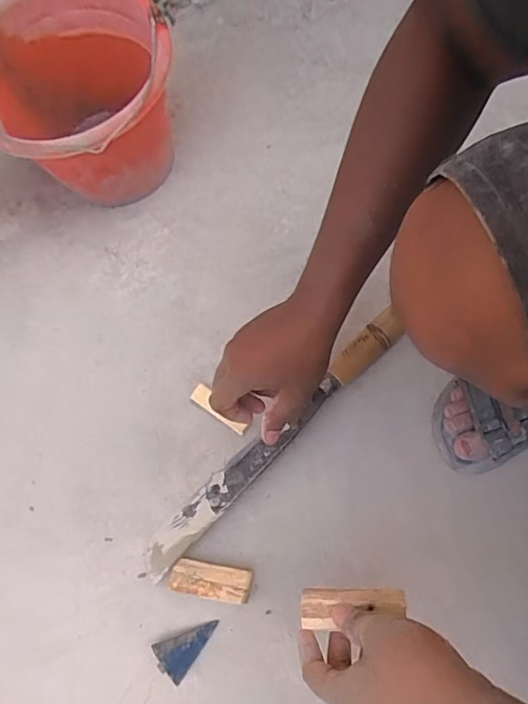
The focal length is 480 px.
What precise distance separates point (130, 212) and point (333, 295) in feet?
1.448

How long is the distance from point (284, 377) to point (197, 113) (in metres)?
0.530

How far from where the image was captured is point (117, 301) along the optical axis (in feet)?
2.224

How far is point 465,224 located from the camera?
0.679ft

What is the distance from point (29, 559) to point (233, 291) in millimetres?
399

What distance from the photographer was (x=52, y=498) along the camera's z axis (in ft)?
1.913

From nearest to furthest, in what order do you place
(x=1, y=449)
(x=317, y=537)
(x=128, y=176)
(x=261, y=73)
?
(x=317, y=537) → (x=1, y=449) → (x=128, y=176) → (x=261, y=73)

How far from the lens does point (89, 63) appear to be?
720 mm

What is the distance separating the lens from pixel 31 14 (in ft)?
2.170

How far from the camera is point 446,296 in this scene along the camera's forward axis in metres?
0.223

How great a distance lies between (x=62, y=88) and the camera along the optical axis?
0.734 m

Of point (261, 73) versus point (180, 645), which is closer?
point (180, 645)

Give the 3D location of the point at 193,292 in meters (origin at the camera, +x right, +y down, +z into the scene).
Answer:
(-0.086, -0.070, 0.663)

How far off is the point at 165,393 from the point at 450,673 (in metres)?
0.454

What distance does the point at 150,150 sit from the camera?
67.3 centimetres

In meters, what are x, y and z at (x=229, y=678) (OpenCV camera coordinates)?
(-0.034, 0.347, 0.479)

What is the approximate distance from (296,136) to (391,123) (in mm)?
377

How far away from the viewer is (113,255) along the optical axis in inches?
27.82

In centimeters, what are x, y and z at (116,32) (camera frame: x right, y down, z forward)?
(-17.7, -39.3, 69.0)

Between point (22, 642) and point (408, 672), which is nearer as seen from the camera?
point (408, 672)

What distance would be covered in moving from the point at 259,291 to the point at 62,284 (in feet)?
0.881

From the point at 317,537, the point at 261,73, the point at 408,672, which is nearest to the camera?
the point at 408,672

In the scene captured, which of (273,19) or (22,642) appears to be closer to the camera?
(22,642)
